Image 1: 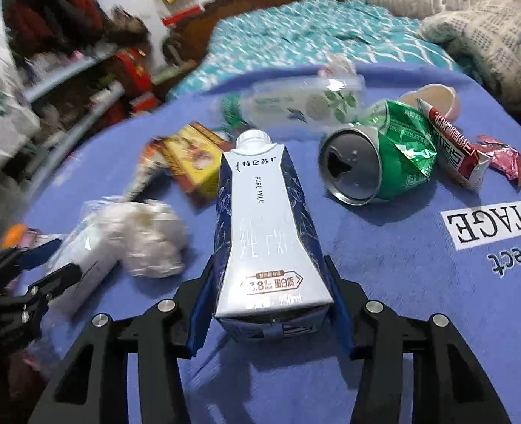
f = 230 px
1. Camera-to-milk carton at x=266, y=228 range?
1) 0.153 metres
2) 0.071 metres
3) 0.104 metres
3)
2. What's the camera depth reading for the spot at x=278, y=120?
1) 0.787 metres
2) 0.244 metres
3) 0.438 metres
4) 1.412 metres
2)
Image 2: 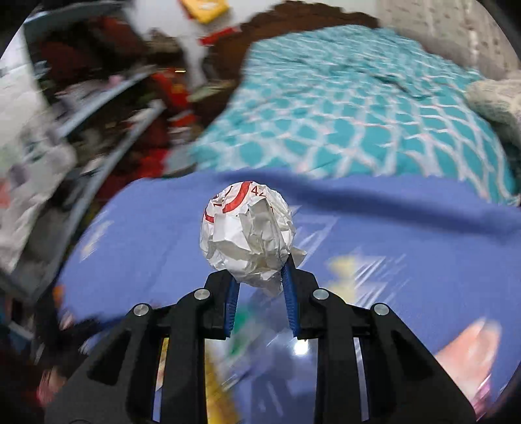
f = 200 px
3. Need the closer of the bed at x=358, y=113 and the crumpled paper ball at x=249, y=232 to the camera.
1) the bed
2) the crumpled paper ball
2)
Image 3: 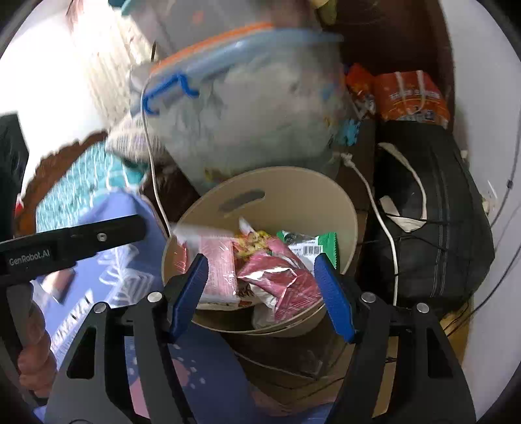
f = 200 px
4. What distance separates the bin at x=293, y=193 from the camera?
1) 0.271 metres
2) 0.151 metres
1)
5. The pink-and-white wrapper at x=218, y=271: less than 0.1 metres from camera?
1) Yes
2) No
2)
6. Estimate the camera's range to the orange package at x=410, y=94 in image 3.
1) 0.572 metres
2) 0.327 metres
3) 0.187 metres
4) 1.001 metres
1)
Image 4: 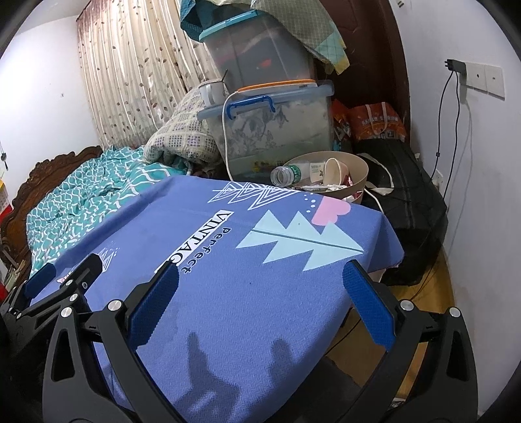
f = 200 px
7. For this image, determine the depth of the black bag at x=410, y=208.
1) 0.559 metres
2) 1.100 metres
1)
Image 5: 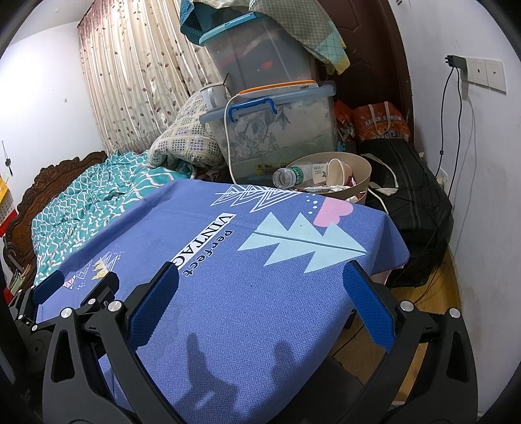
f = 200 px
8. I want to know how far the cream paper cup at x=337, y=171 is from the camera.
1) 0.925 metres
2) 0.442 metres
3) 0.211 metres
2)
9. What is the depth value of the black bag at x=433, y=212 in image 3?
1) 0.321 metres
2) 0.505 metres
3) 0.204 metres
1)
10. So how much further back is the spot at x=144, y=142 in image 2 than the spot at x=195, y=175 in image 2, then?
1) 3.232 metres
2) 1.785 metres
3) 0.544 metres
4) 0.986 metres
4)
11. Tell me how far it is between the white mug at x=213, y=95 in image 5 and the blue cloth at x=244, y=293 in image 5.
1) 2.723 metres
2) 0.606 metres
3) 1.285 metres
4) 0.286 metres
2)
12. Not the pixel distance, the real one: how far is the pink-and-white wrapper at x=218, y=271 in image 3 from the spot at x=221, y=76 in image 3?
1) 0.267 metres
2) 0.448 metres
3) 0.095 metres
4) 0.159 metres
1)
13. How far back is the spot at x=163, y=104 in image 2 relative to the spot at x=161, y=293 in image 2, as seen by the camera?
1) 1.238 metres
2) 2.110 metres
1)
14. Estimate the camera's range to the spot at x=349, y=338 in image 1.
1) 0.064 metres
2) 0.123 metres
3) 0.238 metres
1)
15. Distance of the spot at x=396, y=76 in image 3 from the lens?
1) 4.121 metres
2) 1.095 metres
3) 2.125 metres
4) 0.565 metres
4)
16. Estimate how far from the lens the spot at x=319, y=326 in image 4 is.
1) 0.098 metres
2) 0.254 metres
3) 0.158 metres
3)
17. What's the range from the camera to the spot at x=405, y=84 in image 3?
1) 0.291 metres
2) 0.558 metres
2)
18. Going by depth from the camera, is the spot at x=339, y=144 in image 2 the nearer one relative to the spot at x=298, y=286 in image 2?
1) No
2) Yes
1)
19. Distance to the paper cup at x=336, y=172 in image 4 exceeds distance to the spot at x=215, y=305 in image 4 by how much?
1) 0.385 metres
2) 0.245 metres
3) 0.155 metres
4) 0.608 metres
2)
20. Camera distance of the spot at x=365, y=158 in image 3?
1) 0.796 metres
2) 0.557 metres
2)
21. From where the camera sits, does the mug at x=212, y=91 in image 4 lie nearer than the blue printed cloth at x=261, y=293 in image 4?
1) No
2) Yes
1)
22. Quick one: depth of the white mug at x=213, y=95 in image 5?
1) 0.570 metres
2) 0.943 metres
1)
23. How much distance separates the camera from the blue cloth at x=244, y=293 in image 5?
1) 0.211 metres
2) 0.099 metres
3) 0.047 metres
1)
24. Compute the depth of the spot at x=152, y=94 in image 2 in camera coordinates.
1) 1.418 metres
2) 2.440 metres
1)
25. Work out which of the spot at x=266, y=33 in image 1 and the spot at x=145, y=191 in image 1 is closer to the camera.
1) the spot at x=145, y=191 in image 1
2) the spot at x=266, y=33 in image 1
1)
